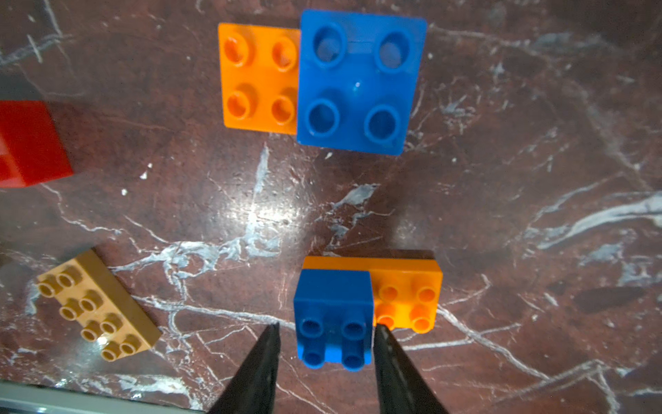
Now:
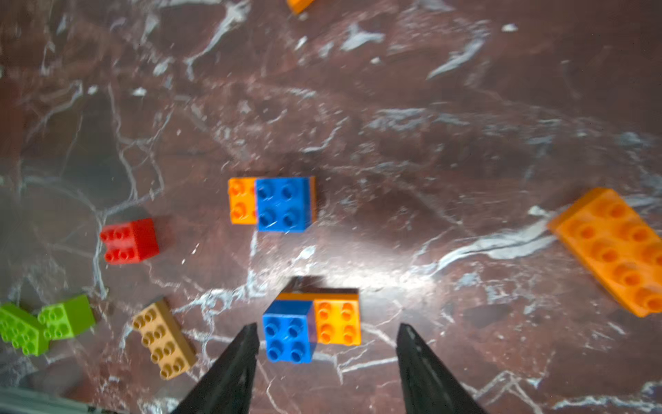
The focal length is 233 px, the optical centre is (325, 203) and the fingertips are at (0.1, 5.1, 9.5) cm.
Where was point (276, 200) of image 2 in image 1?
[355, 73]
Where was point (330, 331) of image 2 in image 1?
[394, 313]
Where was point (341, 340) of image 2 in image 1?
[410, 325]
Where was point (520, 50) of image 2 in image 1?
out of view
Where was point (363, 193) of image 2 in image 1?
[490, 95]
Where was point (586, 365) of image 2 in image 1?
out of view
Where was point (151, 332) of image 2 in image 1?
[76, 300]
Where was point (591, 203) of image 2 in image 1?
out of view
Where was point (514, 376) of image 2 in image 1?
[602, 365]
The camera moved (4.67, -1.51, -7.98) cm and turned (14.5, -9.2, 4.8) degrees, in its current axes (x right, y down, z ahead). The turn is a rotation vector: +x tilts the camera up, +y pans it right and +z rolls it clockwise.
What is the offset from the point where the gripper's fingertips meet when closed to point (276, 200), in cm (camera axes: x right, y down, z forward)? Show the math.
In image 1: (355, 73)
Lens distortion: small
Without the rotation = (355, 73) rotated by (-14.5, 9.2, -4.8) degrees = (381, 136)
Parallax in x = 381 - 276 = 105 px
Pixels from centre = 381 - 325 = 56 px
Depth = (focal length × move right - pixels from centre × move ahead) / parallax = (233 × 4.67 - 56 × (-7.98)) / 105 = (1088.11 - (-446.88)) / 105 = 1534.99 / 105 = 14.6 cm
Right of the camera = (x - centre x) × depth / focal length = (276 - 325) × 14.6 / 233 = -3.1 cm
Down from the camera = (y - centre y) × depth / focal length = (200 - 203) × 14.6 / 233 = -0.2 cm
From the fingertips = (right, down, depth) - fingertips = (-3.1, -0.2, 14.6) - (0.1, 5.1, 9.5) = (-3.2, -5.3, 5.1) cm
Between the fingers? no
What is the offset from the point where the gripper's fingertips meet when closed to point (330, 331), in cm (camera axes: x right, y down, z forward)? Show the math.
In image 1: (394, 313)
Lens distortion: small
Without the rotation = (394, 313) rotated by (-14.5, 9.2, -4.8) degrees = (469, 400)
Parallax in x = 469 - 330 = 139 px
Pixels from centre = 469 - 325 = 144 px
Depth = (focal length × move right - pixels from centre × move ahead) / parallax = (233 × 4.67 - 144 × (-7.98)) / 139 = (1088.11 - (-1149.12)) / 139 = 2237.23 / 139 = 16.1 cm
Right of the camera ≈ 0.3 cm
Down from the camera ≈ 8.2 cm
From the fingertips = (right, down, depth) - fingertips = (0.3, 8.2, 16.1) - (0.1, 5.1, 9.5) = (0.2, 3.1, 6.6) cm
Between the fingers? no
